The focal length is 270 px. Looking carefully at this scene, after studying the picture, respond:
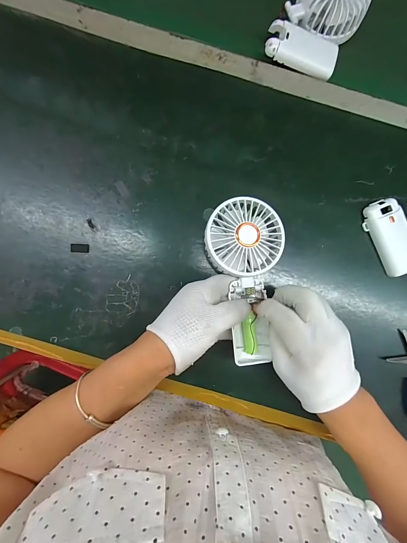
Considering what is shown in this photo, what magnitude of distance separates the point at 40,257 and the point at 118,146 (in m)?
0.171

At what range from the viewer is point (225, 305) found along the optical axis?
0.895 ft

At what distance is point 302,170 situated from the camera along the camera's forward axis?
334mm

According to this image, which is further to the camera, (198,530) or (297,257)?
(297,257)

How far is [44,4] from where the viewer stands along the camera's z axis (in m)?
0.338

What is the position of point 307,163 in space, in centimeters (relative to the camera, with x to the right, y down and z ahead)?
(13.1, -13.5, 33.3)

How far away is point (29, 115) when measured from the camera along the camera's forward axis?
0.337 meters

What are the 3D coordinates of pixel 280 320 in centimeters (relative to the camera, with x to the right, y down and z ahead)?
(7.6, 4.9, 26.2)

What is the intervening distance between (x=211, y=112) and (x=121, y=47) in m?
0.146

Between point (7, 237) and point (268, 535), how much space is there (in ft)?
1.289

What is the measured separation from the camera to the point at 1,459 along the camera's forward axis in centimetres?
26.0

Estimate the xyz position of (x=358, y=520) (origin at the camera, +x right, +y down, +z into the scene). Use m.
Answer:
(0.113, 0.182, 0.194)

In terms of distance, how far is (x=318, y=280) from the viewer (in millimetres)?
337

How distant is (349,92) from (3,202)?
469mm

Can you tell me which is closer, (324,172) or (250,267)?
(250,267)

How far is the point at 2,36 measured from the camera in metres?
0.332

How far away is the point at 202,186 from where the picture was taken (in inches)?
13.41

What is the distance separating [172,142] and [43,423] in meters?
0.348

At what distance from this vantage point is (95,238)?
335 mm

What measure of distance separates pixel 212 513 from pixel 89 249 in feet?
0.946

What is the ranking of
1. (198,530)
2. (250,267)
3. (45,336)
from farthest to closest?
(45,336) → (250,267) → (198,530)

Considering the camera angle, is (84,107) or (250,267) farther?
(84,107)

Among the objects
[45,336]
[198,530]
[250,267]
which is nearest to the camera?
[198,530]
